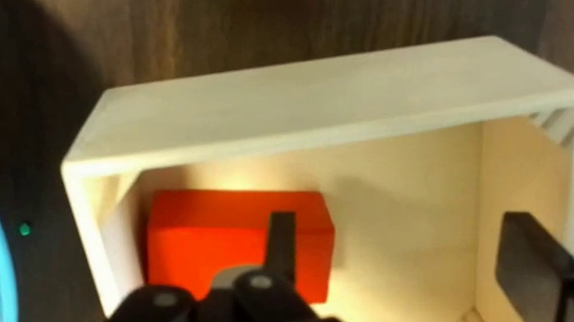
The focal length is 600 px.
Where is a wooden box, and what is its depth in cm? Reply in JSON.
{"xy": [324, 104], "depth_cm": 15.1}
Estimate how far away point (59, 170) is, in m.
0.207
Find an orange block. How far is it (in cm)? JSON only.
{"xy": [219, 239], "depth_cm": 18.2}
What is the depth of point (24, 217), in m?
0.214
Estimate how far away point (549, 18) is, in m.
0.202
